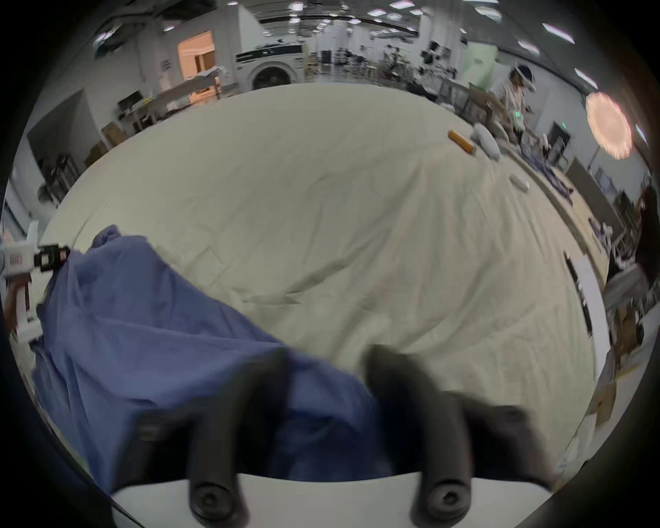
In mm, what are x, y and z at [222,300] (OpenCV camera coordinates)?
(-76, 25, 123)

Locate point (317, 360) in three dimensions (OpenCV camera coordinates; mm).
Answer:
(-8, 56, 105)

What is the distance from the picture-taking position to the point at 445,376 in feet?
0.318

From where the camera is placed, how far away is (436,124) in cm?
33.9

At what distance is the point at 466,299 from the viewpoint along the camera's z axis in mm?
126

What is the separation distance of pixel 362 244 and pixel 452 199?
0.132 m

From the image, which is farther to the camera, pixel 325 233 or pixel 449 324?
pixel 325 233

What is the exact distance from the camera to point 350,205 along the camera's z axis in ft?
0.554

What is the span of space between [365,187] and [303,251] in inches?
3.71

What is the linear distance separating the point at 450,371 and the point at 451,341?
2.1 cm

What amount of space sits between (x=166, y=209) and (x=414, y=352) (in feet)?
0.912

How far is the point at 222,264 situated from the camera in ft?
0.446

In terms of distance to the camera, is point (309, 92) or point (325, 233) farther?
point (309, 92)

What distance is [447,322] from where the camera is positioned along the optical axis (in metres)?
0.118

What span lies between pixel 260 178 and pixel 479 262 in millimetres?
234

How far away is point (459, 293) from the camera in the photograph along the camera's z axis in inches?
5.06

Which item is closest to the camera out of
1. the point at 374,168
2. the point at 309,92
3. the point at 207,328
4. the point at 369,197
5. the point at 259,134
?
the point at 207,328

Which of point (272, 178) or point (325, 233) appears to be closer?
point (325, 233)

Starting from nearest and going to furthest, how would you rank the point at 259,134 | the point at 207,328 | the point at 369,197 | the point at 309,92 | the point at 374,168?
the point at 207,328
the point at 369,197
the point at 374,168
the point at 259,134
the point at 309,92

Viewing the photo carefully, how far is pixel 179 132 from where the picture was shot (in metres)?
0.318

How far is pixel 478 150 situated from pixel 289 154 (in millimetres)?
407

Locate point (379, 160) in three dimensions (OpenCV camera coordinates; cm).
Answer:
(6.0, -12.7, 21.3)

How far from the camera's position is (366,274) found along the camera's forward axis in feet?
0.443
